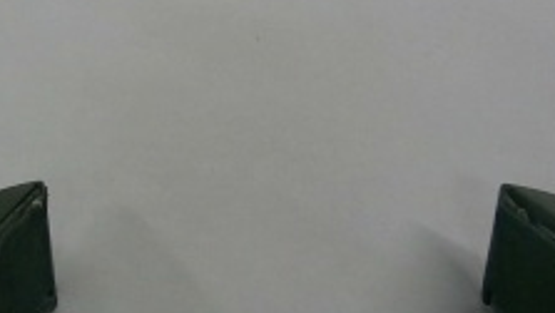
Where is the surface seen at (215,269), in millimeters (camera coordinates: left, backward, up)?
(12, -105, -22)

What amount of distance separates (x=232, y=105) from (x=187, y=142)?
14mm

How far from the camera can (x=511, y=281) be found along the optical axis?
8.7 centimetres

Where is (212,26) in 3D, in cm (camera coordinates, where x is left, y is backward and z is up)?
(1.7, -13.7, 3.3)

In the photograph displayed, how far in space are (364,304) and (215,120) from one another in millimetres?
51

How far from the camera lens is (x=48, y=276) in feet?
0.30

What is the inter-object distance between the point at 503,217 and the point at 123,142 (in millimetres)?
76

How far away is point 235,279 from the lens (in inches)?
4.09

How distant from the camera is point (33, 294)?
0.08m

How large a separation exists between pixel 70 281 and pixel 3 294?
36mm

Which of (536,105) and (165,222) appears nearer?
(165,222)

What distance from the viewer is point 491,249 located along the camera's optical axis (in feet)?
0.30

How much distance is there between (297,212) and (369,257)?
0.02 meters

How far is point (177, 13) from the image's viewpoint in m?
0.14

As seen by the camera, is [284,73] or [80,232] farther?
[284,73]

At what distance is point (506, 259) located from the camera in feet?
0.29

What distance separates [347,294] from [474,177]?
40mm

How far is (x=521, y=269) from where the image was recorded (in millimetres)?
85

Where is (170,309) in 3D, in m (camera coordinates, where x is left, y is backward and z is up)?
(0.020, -0.100, -0.029)

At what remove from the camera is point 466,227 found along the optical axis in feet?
0.38

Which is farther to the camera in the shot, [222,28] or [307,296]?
[222,28]
